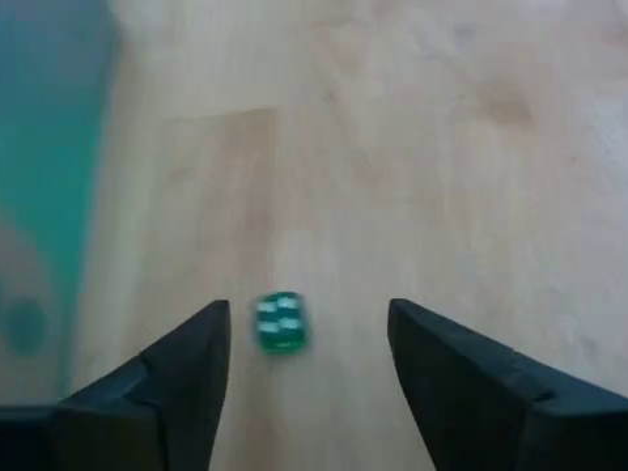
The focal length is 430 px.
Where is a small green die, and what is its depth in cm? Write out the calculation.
Pixel: (280, 322)
Opposite edges: (281, 292), (281, 355)
Span in pixels = 355 − 292 = 63 px
True span ≈ 1.8 cm
Distance from the camera = focal length × true span / span in pixels = 430 × 1.8 / 63 = 12.3 cm
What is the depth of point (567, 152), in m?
0.13
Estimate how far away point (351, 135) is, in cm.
15.2
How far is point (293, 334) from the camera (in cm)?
11.9
